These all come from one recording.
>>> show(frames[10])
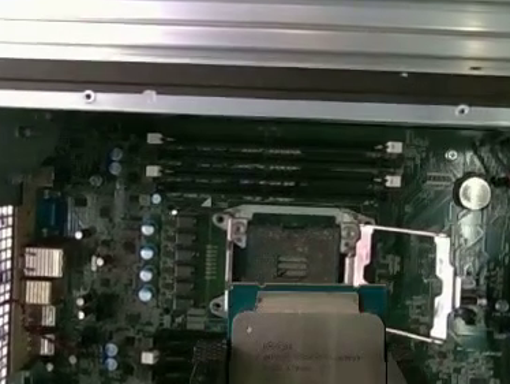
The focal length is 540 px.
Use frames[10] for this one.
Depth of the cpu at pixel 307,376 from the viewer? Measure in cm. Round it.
15 cm.
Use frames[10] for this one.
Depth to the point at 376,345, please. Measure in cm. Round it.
15 cm.
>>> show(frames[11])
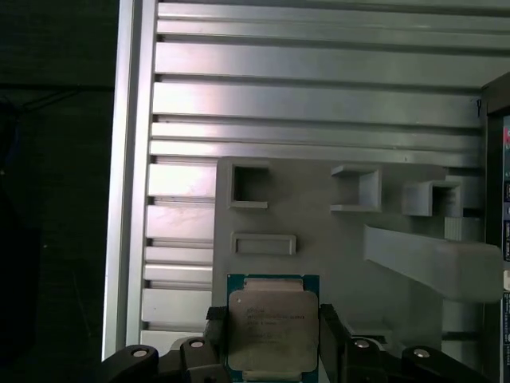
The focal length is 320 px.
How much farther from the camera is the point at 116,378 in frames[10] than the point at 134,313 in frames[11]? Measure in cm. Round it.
6 cm.
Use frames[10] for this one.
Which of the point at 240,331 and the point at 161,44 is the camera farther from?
The point at 161,44.
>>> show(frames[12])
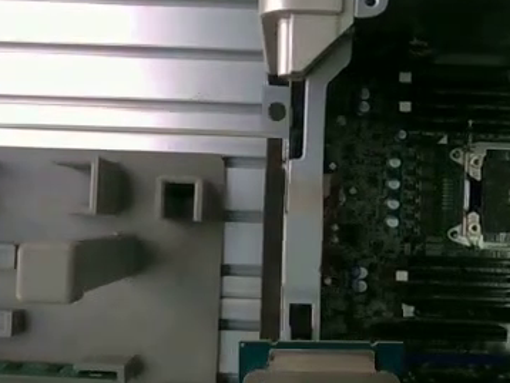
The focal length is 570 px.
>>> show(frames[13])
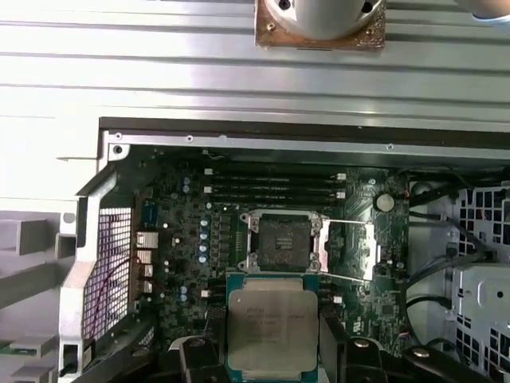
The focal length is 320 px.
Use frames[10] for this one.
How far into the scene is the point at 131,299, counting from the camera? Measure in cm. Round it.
36 cm.
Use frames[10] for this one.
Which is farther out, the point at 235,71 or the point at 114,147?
The point at 114,147.
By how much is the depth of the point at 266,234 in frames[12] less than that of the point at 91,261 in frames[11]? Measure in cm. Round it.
75 cm.
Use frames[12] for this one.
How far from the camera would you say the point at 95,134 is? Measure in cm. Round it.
43 cm.
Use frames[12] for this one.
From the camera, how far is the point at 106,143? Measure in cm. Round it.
43 cm.
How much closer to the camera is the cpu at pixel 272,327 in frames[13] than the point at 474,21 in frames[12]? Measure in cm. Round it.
14 cm.
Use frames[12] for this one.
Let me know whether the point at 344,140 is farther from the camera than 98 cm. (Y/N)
N.
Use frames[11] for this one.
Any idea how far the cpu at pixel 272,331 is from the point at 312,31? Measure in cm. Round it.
28 cm.
